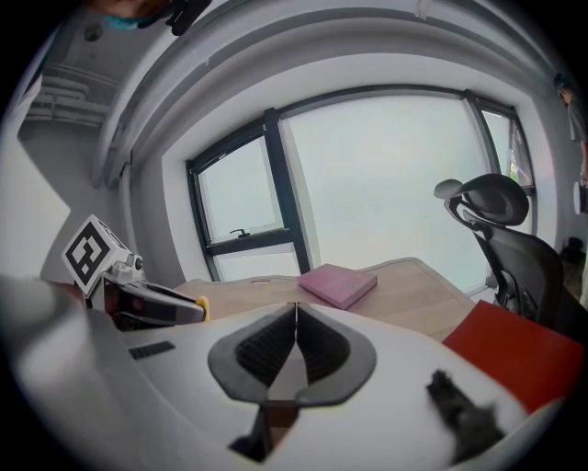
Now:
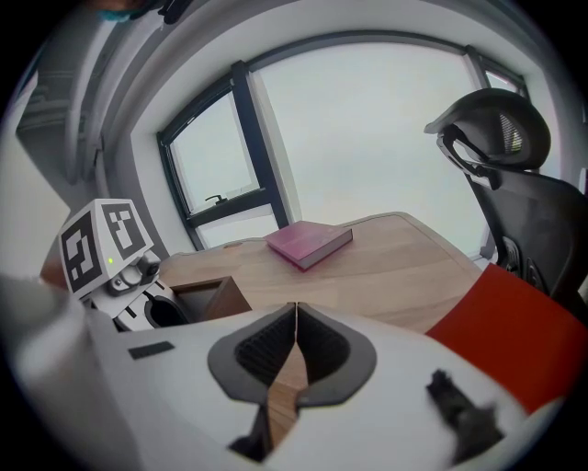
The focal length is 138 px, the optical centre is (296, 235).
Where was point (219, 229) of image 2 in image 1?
[237, 260]
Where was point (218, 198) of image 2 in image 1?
[241, 232]
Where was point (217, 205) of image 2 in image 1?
[239, 238]
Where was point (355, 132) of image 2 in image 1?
[370, 181]
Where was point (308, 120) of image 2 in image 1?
[330, 169]
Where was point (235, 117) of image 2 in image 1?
[265, 159]
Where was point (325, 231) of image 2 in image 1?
[354, 277]
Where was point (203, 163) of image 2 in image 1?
[230, 197]
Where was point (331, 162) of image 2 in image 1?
[349, 208]
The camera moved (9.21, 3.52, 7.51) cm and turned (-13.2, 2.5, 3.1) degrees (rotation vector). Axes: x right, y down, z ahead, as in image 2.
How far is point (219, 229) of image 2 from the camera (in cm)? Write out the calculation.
Same point in image 1: (237, 260)
Lens distortion: too large to triangulate
Depth by eye ≈ 107.9 cm
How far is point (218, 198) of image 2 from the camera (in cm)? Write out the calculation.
Same point in image 1: (241, 232)
Lens distortion: too large to triangulate
Depth by eye ≈ 95.7 cm
